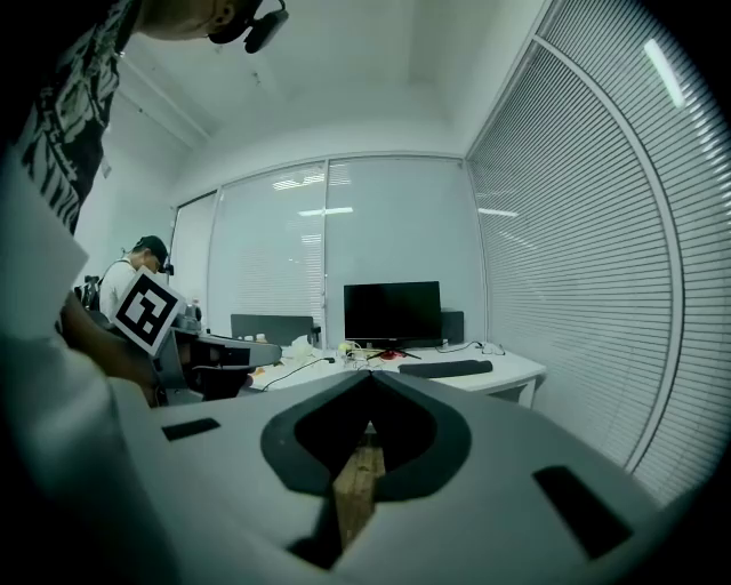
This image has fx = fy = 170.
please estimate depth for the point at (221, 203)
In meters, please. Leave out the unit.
1.123
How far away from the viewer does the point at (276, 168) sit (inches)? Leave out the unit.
42.6
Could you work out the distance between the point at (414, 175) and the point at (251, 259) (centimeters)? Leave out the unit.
123.7
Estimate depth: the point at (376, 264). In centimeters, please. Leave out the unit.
98.5
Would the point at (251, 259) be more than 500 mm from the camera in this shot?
Yes.
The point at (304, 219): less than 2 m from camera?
Yes.
